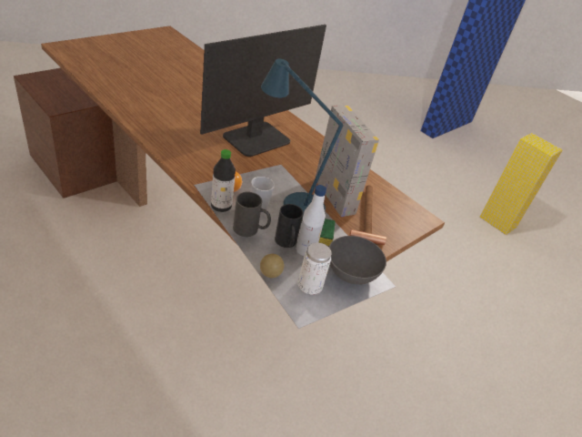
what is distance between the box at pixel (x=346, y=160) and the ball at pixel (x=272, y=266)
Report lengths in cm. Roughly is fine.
approximately 43cm

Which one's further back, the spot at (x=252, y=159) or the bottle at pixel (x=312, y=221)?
the spot at (x=252, y=159)

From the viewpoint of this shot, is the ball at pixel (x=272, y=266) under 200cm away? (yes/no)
yes

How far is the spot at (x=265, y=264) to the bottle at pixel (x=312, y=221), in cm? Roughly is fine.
approximately 17cm

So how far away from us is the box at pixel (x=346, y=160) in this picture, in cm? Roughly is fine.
approximately 158cm

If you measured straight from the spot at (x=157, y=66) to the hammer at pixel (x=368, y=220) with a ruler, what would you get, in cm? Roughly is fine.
approximately 125cm

